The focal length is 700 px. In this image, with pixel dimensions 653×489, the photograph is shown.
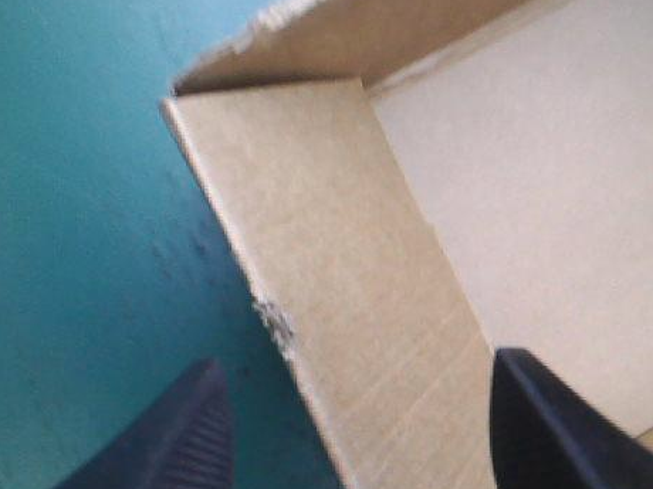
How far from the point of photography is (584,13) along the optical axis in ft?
0.989

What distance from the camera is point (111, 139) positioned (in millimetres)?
291

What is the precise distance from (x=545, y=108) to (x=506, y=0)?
5.2 cm

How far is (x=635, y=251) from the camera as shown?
29.9 cm

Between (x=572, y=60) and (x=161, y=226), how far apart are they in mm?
190

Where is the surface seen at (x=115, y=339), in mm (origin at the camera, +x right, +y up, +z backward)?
(-84, -38, -288)

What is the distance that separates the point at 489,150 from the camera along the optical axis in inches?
11.71

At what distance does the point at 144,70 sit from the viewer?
292 millimetres

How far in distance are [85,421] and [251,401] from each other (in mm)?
65

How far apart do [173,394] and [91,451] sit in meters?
0.205

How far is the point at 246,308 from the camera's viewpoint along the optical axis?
0.291 meters

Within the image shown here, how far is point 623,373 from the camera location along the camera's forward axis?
29.6 centimetres

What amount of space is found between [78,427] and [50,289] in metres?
0.056

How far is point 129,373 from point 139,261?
0.045 metres

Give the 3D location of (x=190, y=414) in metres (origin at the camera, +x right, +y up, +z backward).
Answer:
(-0.018, -0.023, -0.097)

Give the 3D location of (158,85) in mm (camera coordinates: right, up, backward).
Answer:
(-69, 66, -292)

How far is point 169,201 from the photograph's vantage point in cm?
29.1

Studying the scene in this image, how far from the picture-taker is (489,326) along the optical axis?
0.967 ft
